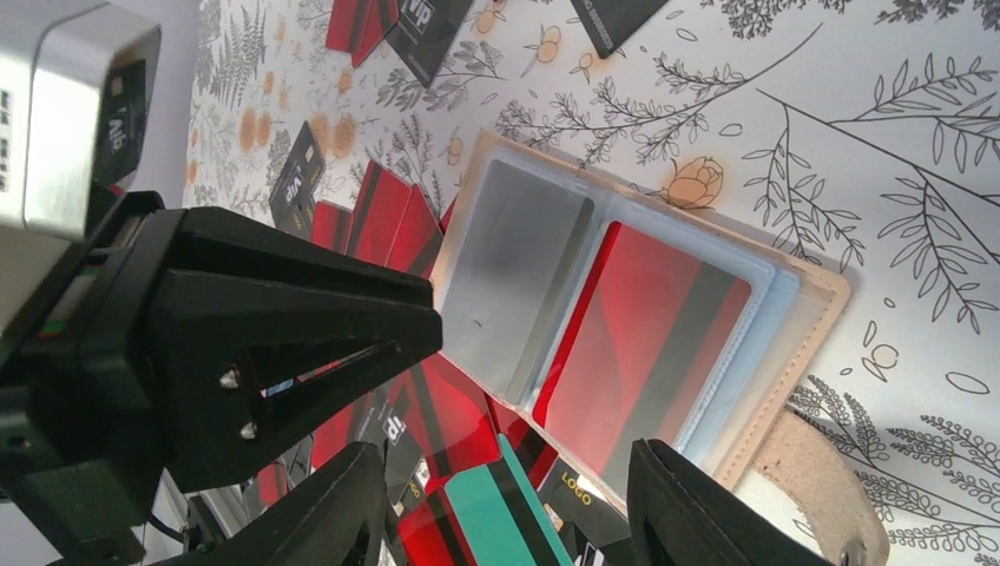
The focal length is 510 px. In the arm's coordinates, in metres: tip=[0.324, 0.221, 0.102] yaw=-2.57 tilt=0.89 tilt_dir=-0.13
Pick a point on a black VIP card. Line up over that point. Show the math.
Black VIP card: at (421, 35)
Spot straight below the gripper: (705, 412)
Gap right in the image ≈ -0.150 m
Gap up in the image ≈ 0.187 m
Image right, in the arm's axes = (cos(yaw), sin(yaw)) = (cos(-2.57), sin(-2.57)) = (-0.841, -0.541)
Image up, in the arm's axes = (-sin(yaw), cos(yaw)) = (0.541, -0.841)
Move = gap right × image right + gap up × image up = -0.150 × (-0.841, -0.541) + 0.187 × (0.541, -0.841) = (0.227, -0.076) m
New position = tip + move = (0.324, 0.221) + (0.227, -0.076) = (0.551, 0.145) m
Length of the move = √(0.227² + (-0.076)²) = 0.239 m
Lined up before moving (within 0.02 m)? 0.239 ≥ 0.02, so no
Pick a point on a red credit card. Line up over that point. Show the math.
Red credit card: at (660, 303)
Spot straight below the gripper: (705, 412)
Gap right in the image ≈ -0.012 m
Gap up in the image ≈ 0.034 m
Image right, in the arm's axes = (cos(yaw), sin(yaw)) = (cos(-2.57), sin(-2.57)) = (-0.841, -0.541)
Image up, in the arm's axes = (-sin(yaw), cos(yaw)) = (0.541, -0.841)
Move = gap right × image right + gap up × image up = -0.012 × (-0.841, -0.541) + 0.034 × (0.541, -0.841) = (0.028, -0.022) m
New position = tip + move = (0.324, 0.221) + (0.028, -0.022) = (0.352, 0.199) m
Length of the move = √(0.028² + (-0.022)²) = 0.036 m
Lined up before moving (within 0.02 m)? 0.036 ≥ 0.02, so no
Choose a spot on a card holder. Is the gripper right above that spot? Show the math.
Card holder: at (526, 303)
Spot straight below the gripper: (705, 412)
Gap right in the image ≈ -0.067 m
Gap up in the image ≈ 0.036 m
Image right, in the arm's axes = (cos(yaw), sin(yaw)) = (cos(-2.57), sin(-2.57)) = (-0.841, -0.541)
Image up, in the arm's axes = (-sin(yaw), cos(yaw)) = (0.541, -0.841)
Move = gap right × image right + gap up × image up = -0.067 × (-0.841, -0.541) + 0.036 × (0.541, -0.841) = (0.076, 0.006) m
New position = tip + move = (0.324, 0.221) + (0.076, 0.006) = (0.400, 0.227) m
Length of the move = √(0.076² + 0.006²) = 0.076 m
Lined up (within 0.02 m)? 0.076 ≥ 0.02, so no
